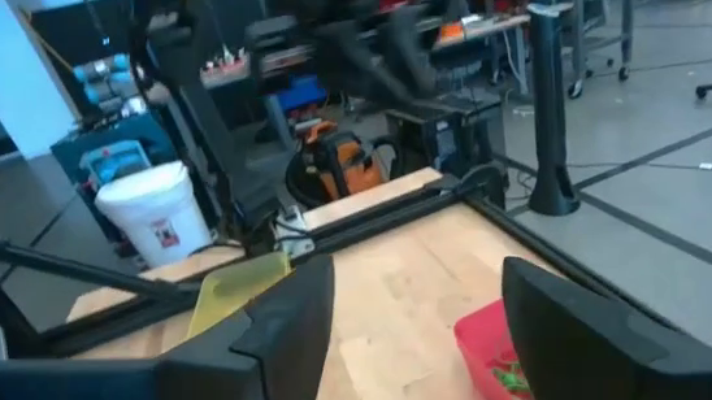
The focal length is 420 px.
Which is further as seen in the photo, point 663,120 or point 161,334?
point 663,120

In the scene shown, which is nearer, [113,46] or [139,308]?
[139,308]

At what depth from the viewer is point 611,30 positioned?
11.948 ft

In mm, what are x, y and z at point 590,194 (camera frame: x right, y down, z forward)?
(1255, -31, 2176)

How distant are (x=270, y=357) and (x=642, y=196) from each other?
2.441 m

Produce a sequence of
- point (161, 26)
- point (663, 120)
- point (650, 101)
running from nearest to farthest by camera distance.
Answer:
point (161, 26) → point (663, 120) → point (650, 101)

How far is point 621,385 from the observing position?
60 mm

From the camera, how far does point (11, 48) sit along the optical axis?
13.491ft

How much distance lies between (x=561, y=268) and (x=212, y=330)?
0.552 m

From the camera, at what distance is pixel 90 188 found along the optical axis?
8.190ft

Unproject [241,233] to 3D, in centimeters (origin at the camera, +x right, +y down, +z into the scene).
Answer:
(-17.2, 5.0, 65.0)

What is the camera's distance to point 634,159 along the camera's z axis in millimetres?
2362

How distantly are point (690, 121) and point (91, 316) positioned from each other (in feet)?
10.765

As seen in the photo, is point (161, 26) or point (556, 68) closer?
point (161, 26)

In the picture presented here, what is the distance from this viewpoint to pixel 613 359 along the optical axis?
0.061m

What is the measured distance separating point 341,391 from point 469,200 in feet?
1.345

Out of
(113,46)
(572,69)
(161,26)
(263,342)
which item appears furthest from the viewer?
(113,46)

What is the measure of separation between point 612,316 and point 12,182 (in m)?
5.821

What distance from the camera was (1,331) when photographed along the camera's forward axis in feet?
2.005

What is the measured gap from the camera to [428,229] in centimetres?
71.9

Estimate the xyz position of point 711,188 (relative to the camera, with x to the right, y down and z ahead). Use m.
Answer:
(1.722, -0.054, 1.924)

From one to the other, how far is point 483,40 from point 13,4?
4.252 m

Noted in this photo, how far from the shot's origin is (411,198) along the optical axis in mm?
798
